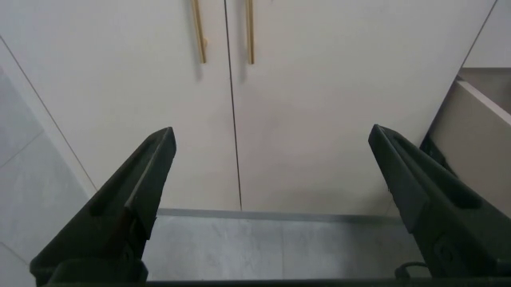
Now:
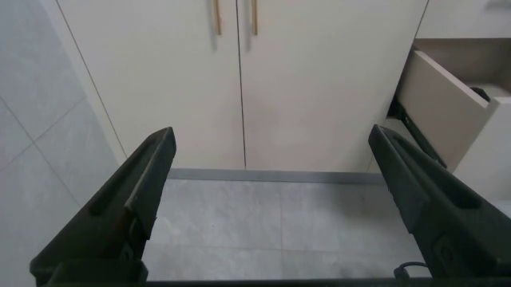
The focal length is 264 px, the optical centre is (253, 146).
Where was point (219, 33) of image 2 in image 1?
[204, 61]
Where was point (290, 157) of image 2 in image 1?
[294, 198]
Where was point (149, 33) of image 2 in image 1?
[114, 58]
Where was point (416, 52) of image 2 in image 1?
[459, 82]
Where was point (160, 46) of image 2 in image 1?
[129, 75]
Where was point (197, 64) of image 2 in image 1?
[178, 97]
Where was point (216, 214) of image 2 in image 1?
[207, 262]
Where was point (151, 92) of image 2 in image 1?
[123, 128]
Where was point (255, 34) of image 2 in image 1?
[251, 63]
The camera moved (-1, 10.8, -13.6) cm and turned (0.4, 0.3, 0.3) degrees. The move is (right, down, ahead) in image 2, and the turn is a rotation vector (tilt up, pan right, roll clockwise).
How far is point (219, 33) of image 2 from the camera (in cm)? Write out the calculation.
In image 1: (204, 61)
Lens distortion: small
With the camera's turn undone = (204, 61) rotated by (-0.4, -0.3, -0.3) degrees = (202, 63)
Disparity in y = 63 − 33 = 30 px
Pixels from centre = 63 − 146 = -83 px
Depth = (focal length × move down − pixels from centre × move ahead) / disparity = (264 × 10.8 − (-83) × (-13.6)) / 30 = (2851.2 − 1128.8) / 30 = 1722.4 / 30 = 57.4 cm
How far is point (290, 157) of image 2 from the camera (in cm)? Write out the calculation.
In image 1: (294, 198)
Lens distortion: small
With the camera's turn undone = (294, 198) rotated by (-0.4, -0.3, -0.3) degrees = (293, 200)
Disparity in y = 200 − 157 = 43 px
Pixels from centre = 200 − 146 = 54 px
Depth = (focal length × move down − pixels from centre × move ahead) / disparity = (264 × 10.8 − 54 × (-13.6)) / 43 = (2851.2 − (-734.4)) / 43 = 3585.6 / 43 = 83.4 cm
